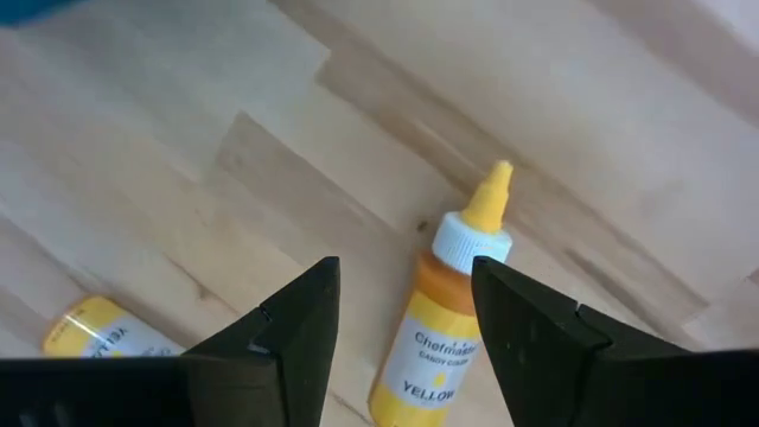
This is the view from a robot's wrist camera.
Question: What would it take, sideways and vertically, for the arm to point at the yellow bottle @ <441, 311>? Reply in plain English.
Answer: Shift it 13 mm right and 28 mm down.

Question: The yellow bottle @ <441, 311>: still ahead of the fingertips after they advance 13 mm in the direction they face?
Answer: yes

